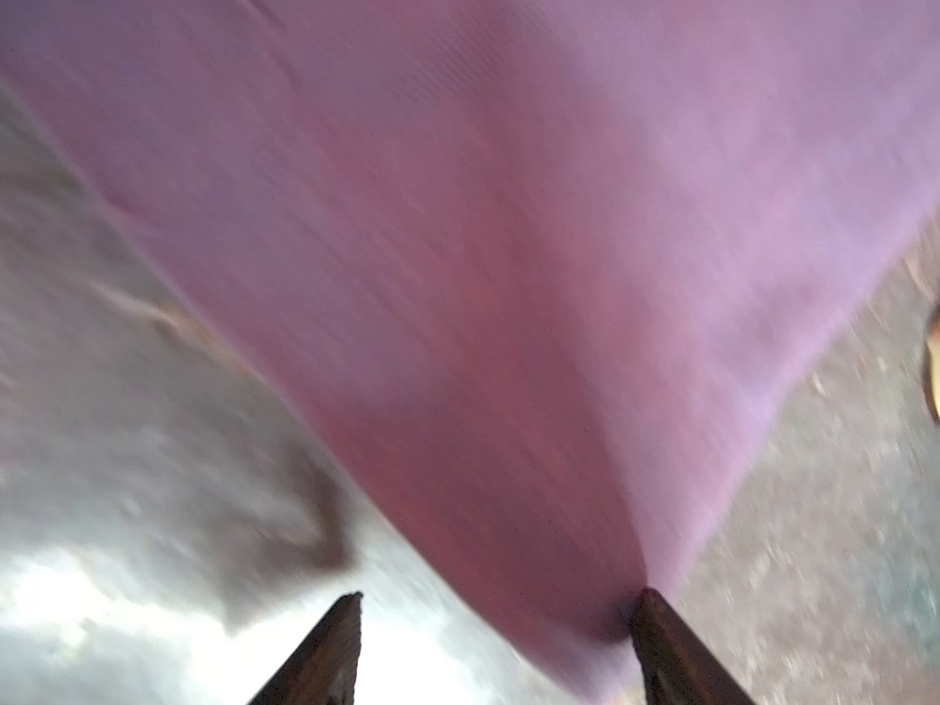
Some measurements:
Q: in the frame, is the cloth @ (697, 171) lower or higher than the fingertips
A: higher
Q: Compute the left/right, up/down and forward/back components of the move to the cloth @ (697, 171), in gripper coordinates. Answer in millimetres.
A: 56 millimetres right, 82 millimetres up, 65 millimetres forward
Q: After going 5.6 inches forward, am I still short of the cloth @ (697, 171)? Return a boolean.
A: false
